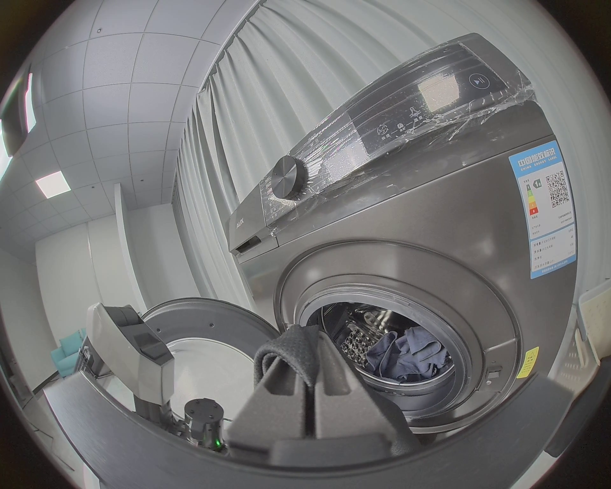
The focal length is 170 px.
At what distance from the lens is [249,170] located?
1.07 meters

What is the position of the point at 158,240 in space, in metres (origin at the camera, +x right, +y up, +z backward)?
(-3.412, 0.082, -3.042)

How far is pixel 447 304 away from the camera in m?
0.14

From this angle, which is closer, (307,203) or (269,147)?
(307,203)

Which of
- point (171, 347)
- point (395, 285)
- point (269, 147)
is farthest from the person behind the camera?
point (269, 147)

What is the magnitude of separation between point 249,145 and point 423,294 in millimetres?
1256

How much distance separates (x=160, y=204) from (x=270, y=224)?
504.5 cm

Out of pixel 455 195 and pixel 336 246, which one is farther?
pixel 336 246

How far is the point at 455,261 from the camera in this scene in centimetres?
12.4

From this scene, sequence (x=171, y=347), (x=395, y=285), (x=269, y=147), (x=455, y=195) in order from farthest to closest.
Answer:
(x=269, y=147)
(x=171, y=347)
(x=395, y=285)
(x=455, y=195)

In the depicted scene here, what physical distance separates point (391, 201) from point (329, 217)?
0.249 ft

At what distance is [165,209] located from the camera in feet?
10.99

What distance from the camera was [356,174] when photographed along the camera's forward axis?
0.519ft

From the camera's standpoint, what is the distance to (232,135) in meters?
1.12

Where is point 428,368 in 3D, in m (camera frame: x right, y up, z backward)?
(0.327, -0.332, -0.308)

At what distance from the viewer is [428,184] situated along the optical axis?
12.1cm

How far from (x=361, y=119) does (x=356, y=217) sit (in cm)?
10.6

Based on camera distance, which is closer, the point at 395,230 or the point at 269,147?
the point at 395,230

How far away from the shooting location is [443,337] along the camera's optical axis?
0.14m

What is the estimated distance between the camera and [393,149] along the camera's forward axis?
125 mm

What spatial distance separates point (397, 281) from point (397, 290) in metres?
0.01

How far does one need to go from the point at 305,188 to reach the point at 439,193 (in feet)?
0.49

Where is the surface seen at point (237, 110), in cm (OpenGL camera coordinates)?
(-54.5, 105.8, -103.0)
